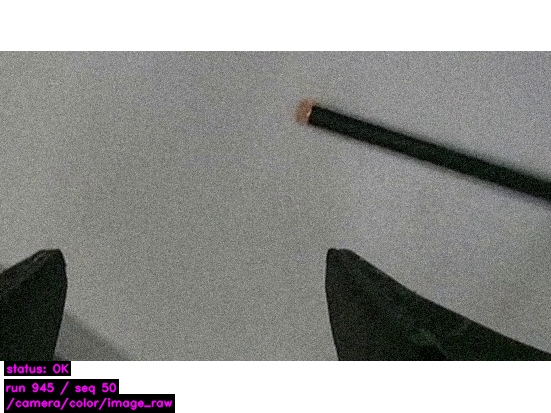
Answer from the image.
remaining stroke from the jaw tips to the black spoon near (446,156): 8.2 centimetres
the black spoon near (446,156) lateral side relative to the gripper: Right
